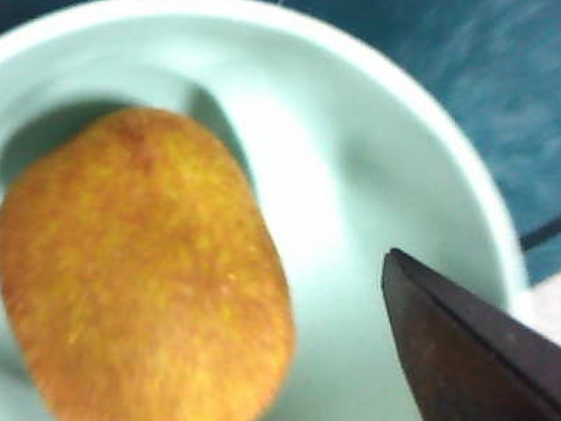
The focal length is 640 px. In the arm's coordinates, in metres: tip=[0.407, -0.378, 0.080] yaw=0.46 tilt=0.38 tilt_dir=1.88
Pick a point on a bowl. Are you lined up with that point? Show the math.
Bowl: at (358, 164)
Going straight down, the gripper lands at: (193, 270)
Error right in the image ≈ 0.042 m
Error up in the image ≈ 0.017 m
Image right, in the arm's axes = (cos(yaw), sin(yaw)) = (cos(0.46), sin(0.46)) = (0.896, 0.444)
Image up, in the arm's axes = (-sin(yaw), cos(yaw)) = (-0.444, 0.896)
Move = error right * image right + error up * image up = 0.042 * (0.896, 0.444) + 0.017 * (-0.444, 0.896) = (0.030, 0.034) m
Goal = tip + move = (0.407, -0.378) + (0.030, 0.034) = (0.437, -0.344) m
Length of the move = sqrt(0.030^2 + 0.034^2) = 0.045 m
Lined up (within 0.02 m)? 0.045 >= 0.02, so no
